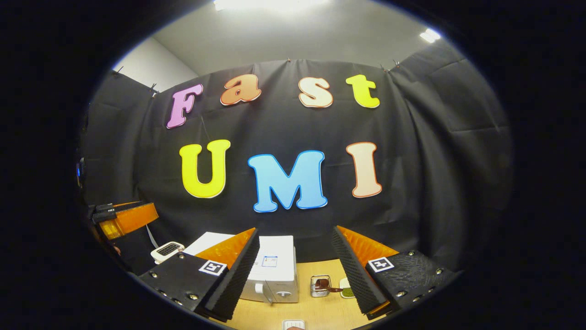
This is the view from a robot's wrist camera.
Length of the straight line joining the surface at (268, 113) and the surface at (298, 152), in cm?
About 26.8cm, straight-line.

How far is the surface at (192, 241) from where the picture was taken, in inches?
Roughly 23.4in from the viewpoint.

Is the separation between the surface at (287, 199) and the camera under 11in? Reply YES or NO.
NO

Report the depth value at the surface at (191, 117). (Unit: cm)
Its depth is about 64.1cm.

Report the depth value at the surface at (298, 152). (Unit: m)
The depth is 0.672m.

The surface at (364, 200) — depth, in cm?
66.6cm, roughly.

